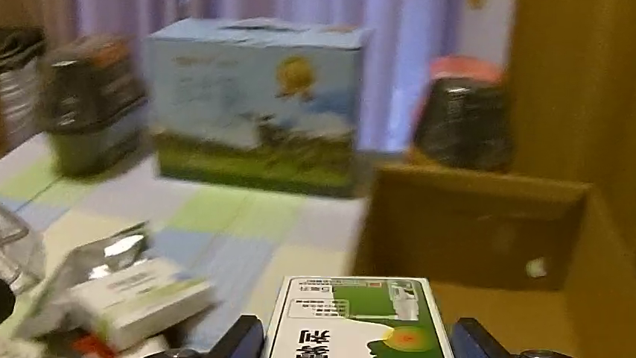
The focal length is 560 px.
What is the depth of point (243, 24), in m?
0.725
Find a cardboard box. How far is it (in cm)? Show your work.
Location: (253, 101)
Opposite edges: (246, 184), (258, 19)
Span in pixels = sqrt((258 - 246)^2 + (184 - 19)^2) = 165 px
Actual span ≈ 21.9 cm
Depth = focal length * actual span / span in pixels = 560 * 21.9 / 165 = 74.3 cm
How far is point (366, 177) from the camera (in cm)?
79.3
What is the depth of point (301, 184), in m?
0.729
